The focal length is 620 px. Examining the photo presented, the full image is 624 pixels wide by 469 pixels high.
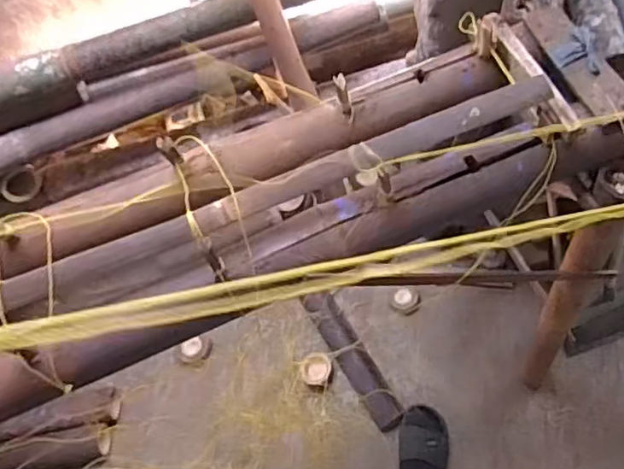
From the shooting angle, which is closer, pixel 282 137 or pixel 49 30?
pixel 282 137

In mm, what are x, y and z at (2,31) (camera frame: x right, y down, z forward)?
(-766, -517, 1684)

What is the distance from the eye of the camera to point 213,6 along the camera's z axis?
47.71 inches

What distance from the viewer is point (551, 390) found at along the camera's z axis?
1.464 metres

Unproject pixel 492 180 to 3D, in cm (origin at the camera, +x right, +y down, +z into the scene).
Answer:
(19.7, -5.8, 65.0)

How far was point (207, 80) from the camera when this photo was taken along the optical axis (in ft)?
4.387

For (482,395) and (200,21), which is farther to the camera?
(482,395)

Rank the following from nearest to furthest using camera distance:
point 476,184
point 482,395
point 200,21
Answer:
1. point 476,184
2. point 200,21
3. point 482,395

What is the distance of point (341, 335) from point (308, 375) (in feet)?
0.415

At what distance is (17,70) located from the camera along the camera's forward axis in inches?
48.51

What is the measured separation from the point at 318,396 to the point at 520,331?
20.31 inches

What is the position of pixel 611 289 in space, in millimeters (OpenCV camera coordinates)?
(749, 139, 1463)

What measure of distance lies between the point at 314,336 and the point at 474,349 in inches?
15.68

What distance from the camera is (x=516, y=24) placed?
2.364ft

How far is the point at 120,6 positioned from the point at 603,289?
1445 millimetres

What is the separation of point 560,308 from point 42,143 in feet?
3.443

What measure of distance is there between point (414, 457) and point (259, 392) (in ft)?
1.353

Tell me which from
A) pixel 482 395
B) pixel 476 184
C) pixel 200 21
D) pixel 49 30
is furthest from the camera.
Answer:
pixel 49 30

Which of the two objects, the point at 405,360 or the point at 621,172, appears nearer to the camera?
the point at 621,172

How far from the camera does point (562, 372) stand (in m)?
1.469

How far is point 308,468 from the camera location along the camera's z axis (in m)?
1.466

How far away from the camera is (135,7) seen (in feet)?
5.571

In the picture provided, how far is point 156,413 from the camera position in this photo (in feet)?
5.164
